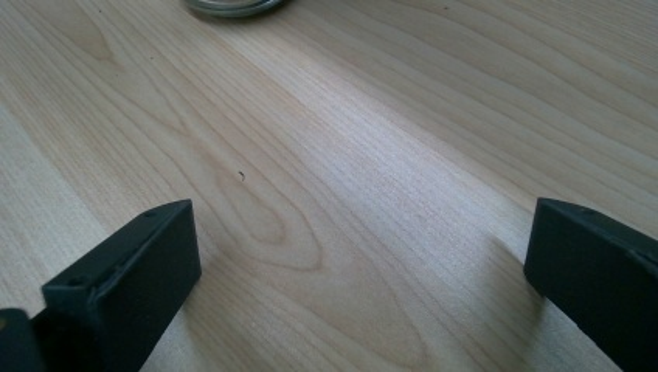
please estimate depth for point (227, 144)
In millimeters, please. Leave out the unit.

111

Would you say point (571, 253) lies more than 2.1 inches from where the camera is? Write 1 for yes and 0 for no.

1

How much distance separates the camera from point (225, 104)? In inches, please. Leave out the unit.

4.6

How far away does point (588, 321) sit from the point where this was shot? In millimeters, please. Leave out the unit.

65

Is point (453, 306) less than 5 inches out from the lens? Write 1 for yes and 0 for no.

1

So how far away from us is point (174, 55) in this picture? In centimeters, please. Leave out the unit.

12.9

